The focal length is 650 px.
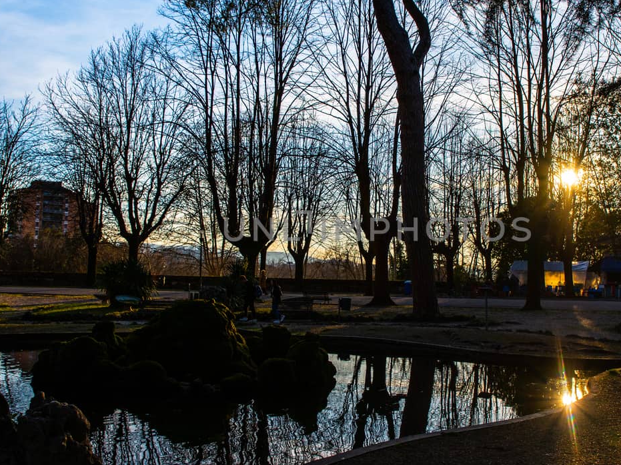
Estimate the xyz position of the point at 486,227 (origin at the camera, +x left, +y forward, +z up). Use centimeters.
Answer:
(-1278, 4604, 36)

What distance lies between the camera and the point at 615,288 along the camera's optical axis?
39.8m

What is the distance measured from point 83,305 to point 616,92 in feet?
72.2

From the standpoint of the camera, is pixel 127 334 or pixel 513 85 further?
pixel 513 85

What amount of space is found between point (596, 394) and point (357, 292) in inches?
1397

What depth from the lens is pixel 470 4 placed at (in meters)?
5.85

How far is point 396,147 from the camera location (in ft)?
90.8

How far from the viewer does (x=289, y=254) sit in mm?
49258

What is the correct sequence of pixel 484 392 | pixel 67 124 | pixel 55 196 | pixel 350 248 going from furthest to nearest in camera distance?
1. pixel 350 248
2. pixel 55 196
3. pixel 67 124
4. pixel 484 392

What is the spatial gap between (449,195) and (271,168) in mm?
19526

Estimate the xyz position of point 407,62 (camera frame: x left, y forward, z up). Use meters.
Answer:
(-2.57, 16.95, 4.51)

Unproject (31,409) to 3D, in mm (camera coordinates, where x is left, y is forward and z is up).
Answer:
(1173, 2892, -749)

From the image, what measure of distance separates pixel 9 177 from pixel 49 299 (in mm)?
13005

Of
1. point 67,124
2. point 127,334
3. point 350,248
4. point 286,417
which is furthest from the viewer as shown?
point 350,248

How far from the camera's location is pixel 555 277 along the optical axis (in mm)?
47274

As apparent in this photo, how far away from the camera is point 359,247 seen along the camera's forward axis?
4302 cm

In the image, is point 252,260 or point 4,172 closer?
point 252,260

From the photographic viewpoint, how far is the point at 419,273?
17505 millimetres

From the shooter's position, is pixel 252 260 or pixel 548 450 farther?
pixel 252 260

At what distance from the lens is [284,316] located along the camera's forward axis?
62.3 ft

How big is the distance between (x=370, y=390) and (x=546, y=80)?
1993 cm

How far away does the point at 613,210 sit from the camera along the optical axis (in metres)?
15.6

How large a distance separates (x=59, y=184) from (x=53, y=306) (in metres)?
20.0
